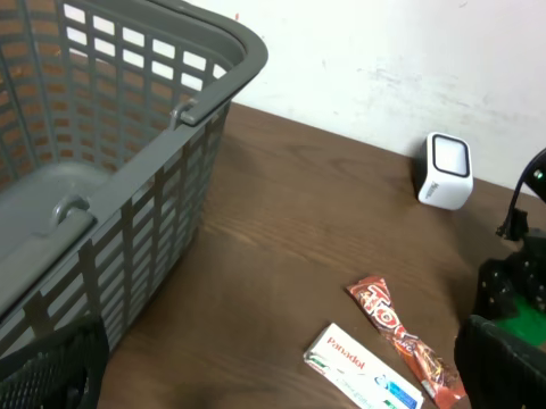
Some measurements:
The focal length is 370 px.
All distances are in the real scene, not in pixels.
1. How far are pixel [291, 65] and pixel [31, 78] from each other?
about 43.2 cm
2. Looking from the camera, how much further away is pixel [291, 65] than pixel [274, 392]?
about 30.1 cm
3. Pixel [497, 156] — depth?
about 72.1 cm
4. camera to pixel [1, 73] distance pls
about 38.5 cm
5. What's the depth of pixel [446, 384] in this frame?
about 42.2 cm
